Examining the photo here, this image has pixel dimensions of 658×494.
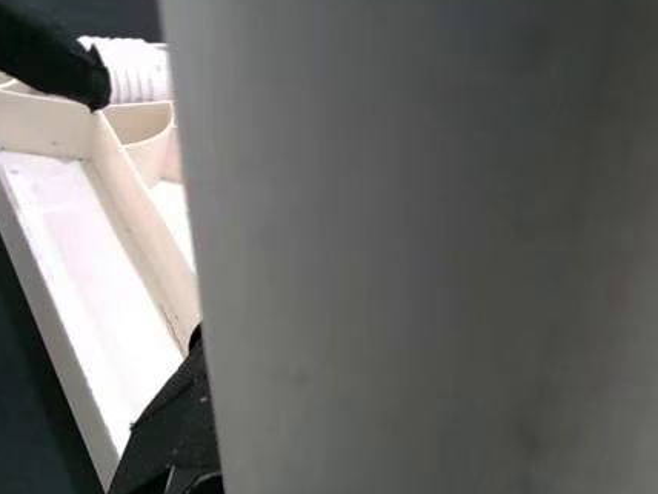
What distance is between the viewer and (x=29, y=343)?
0.748 feet

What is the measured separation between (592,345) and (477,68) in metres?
0.023

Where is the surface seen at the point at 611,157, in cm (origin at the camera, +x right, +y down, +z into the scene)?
(2.0, -0.6, 4.3)

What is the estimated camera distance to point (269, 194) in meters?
0.050

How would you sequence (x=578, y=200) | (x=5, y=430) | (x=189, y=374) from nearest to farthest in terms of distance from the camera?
1. (x=578, y=200)
2. (x=189, y=374)
3. (x=5, y=430)

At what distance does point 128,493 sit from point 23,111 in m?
0.265

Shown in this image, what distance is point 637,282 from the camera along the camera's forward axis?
4.6cm

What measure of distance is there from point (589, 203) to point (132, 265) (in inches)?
9.52

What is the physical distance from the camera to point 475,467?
5.4 centimetres

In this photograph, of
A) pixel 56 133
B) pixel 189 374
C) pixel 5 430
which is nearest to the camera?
pixel 189 374

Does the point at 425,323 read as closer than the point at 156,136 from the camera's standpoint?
Yes

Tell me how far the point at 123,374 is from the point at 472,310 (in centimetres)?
20.0

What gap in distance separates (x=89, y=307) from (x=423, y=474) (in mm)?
213

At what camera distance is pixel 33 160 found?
0.293 metres

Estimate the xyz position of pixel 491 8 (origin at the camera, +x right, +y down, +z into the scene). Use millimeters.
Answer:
(11, -16, 40)

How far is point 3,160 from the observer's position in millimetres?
289

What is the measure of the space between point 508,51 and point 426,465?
0.035 meters

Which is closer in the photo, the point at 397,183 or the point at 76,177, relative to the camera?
the point at 397,183

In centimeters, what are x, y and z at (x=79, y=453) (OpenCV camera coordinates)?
(-8.1, 6.7, 20.6)

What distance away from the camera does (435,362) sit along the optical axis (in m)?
0.050

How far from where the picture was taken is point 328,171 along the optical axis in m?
0.047

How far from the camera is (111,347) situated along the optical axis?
0.233 m

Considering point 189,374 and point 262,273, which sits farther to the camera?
point 189,374
